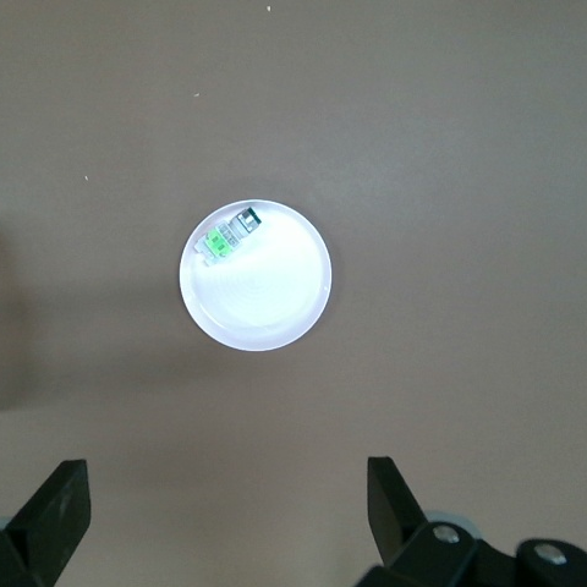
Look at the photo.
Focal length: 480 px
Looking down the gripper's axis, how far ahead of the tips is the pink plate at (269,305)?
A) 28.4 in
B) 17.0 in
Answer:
B
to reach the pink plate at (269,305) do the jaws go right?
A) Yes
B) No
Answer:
A
